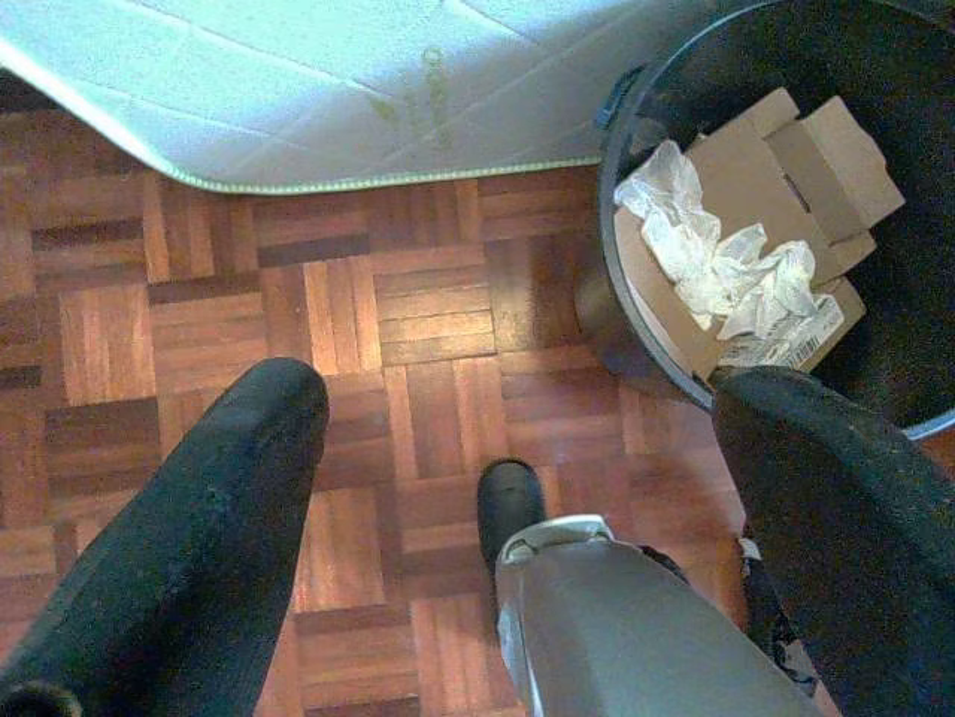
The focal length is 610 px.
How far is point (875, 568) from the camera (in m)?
0.066
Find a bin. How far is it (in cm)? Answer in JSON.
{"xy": [884, 56], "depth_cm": 40.7}
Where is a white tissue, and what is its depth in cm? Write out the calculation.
Pixel: (721, 277)
Edge pixels: (637, 168), (784, 316)
Span in the image = √((784 − 637)² + (316 − 168)²) = 209 px
Actual span ≈ 17.2 cm
Depth = focal length × actual span / span in the image = 610 × 17.2 / 209 = 50.2 cm
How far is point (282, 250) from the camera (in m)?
0.638
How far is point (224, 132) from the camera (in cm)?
48.1
